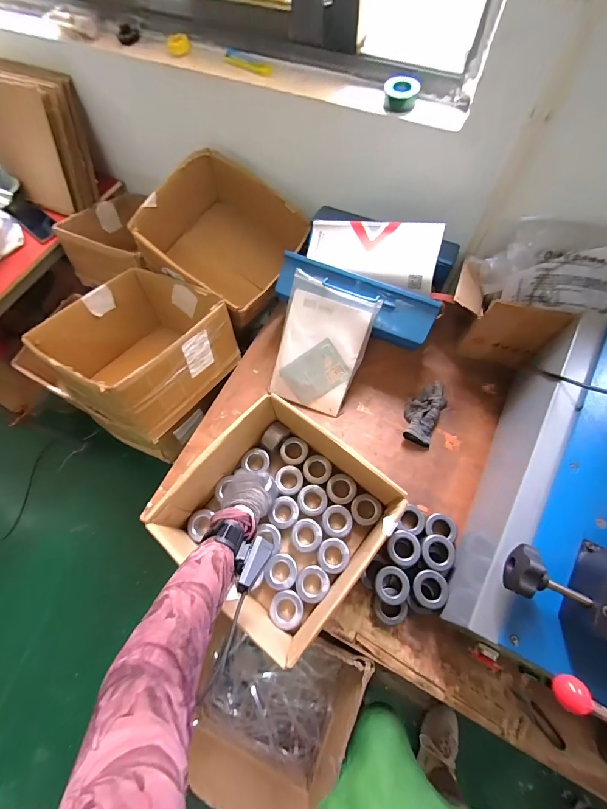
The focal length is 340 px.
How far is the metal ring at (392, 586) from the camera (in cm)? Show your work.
Edges: (392, 565), (392, 606)
Real size ≈ 7.5 cm
Size in the image = 606 - 565 = 41 px
Distance from the camera = focal length × real size / size in the image = 340 × 7.5 / 41 = 62.2 cm
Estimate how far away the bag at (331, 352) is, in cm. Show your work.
Edges: (336, 289), (296, 404)
Real size ≈ 27.3 cm
Size in the image = √((336 - 296)² + (404 - 289)²) = 122 px
Distance from the camera = focal length × real size / size in the image = 340 × 27.3 / 122 = 76.1 cm
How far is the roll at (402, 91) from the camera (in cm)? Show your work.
Edges: (401, 74), (401, 113)
Real size ≈ 7.2 cm
Size in the image = 113 - 74 = 39 px
Distance from the camera = focal length × real size / size in the image = 340 × 7.2 / 39 = 62.8 cm
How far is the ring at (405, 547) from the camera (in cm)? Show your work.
Edges: (403, 530), (403, 569)
Real size ≈ 7.2 cm
Size in the image = 569 - 530 = 39 px
Distance from the camera = focal length × real size / size in the image = 340 × 7.2 / 39 = 62.8 cm
